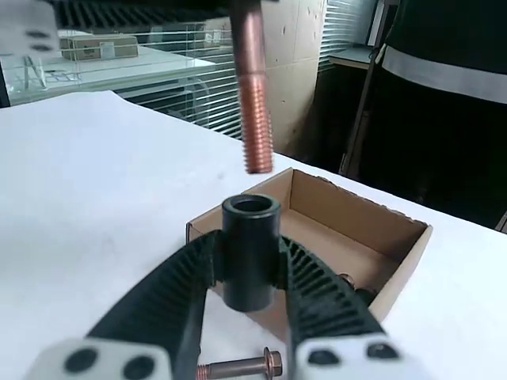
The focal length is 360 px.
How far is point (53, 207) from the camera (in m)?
0.389
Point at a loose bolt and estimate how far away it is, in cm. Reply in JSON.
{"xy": [238, 368], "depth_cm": 23.4}
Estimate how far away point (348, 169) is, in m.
1.118
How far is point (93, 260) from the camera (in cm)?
32.2
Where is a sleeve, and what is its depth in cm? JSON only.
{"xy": [251, 249], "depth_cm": 12.2}
